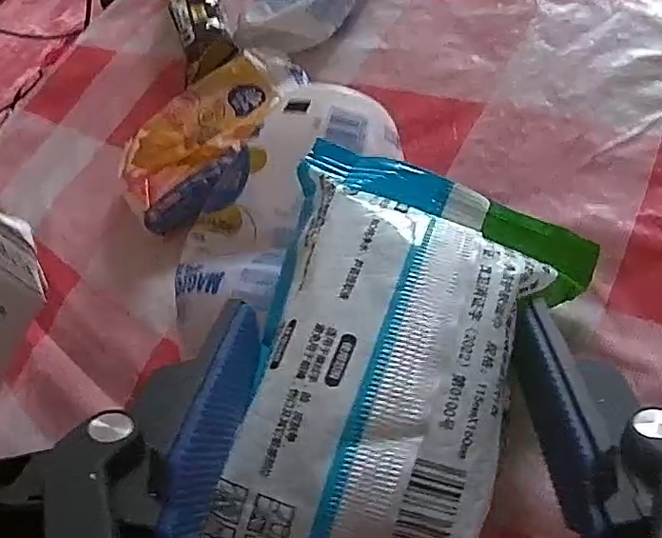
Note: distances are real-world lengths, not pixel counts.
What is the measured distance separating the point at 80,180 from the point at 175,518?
0.21 meters

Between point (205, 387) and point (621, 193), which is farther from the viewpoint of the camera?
point (621, 193)

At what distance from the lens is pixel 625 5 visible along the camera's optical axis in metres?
0.17

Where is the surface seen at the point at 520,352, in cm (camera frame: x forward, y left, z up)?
(10.8, -3.6, -1.7)

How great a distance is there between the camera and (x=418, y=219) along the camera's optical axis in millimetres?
120

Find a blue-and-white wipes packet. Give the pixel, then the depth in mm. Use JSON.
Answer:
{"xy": [377, 391], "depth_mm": 103}

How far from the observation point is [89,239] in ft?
0.73

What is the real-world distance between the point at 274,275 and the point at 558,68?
113mm

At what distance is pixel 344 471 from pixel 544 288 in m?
0.06

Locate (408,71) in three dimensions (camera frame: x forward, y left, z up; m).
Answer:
(0.198, -0.027, 0.069)

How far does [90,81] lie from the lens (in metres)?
0.30

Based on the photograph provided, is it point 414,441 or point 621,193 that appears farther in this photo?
point 621,193

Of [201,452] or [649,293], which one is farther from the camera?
[649,293]

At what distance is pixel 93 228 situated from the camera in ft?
0.74

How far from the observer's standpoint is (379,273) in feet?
0.37

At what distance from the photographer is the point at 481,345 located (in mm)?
108

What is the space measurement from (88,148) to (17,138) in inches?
3.24

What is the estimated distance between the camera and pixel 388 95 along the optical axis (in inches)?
7.72
